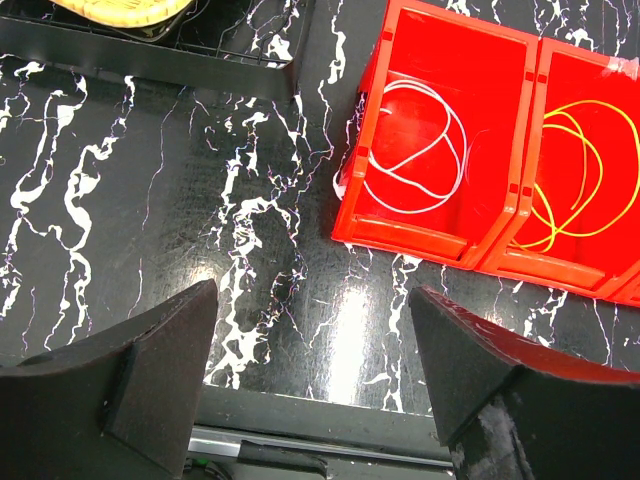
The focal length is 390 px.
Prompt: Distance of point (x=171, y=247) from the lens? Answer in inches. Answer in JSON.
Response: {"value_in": 12.6}

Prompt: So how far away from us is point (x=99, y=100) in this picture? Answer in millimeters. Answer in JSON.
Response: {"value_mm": 326}

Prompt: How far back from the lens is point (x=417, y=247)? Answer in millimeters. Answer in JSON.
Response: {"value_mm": 307}

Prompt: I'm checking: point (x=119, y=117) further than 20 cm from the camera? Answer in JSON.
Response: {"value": true}

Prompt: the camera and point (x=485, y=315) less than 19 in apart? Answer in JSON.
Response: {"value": true}

